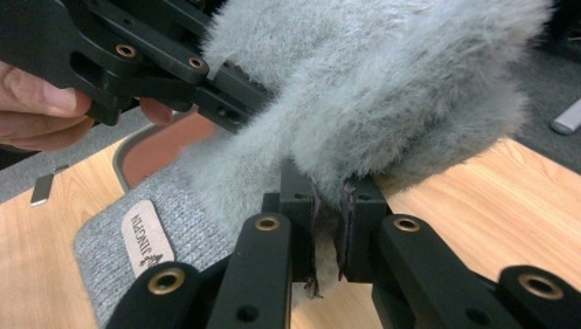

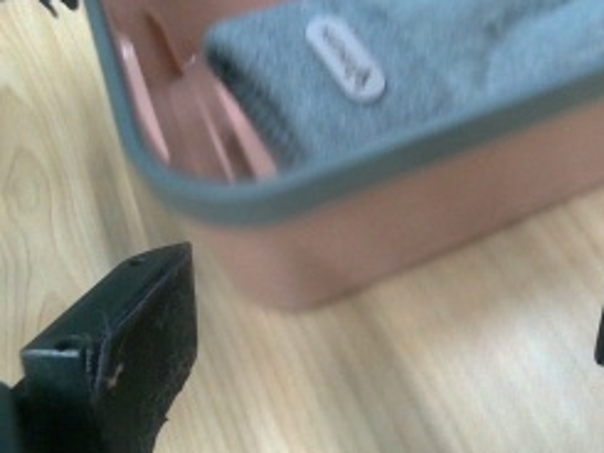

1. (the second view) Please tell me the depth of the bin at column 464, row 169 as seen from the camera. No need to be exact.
Estimated at 7 inches.
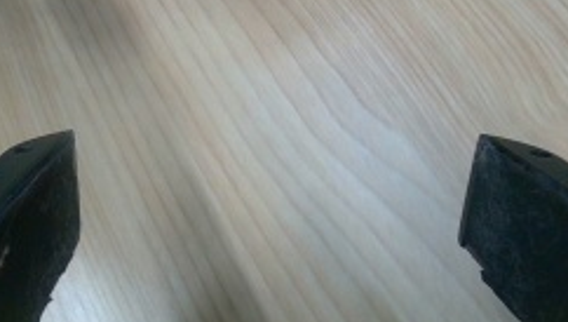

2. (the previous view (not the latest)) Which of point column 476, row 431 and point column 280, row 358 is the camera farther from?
That would be point column 280, row 358.
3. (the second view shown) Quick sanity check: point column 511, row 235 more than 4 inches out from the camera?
yes
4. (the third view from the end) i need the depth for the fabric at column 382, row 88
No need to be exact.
Its depth is about 3 inches.
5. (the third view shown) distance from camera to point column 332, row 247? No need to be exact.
Maybe 6 inches.
